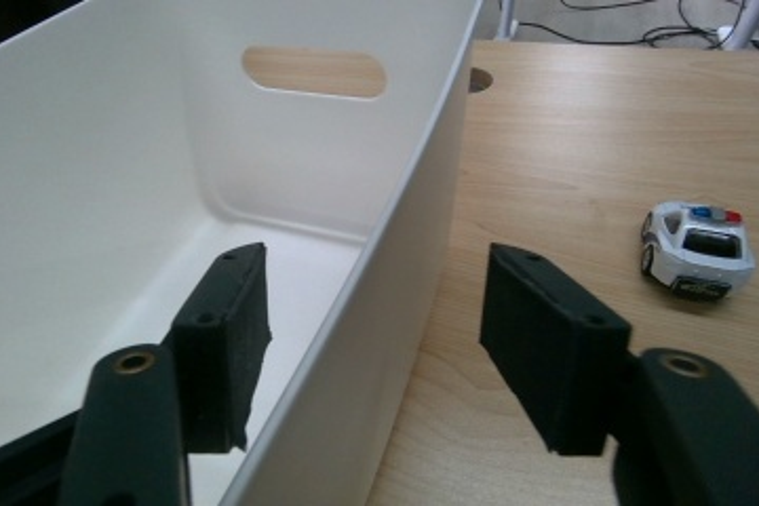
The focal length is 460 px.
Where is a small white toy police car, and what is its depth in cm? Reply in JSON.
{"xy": [696, 249], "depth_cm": 22.6}
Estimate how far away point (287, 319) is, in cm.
25.5
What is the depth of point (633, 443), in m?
0.068
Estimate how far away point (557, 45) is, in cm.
43.8
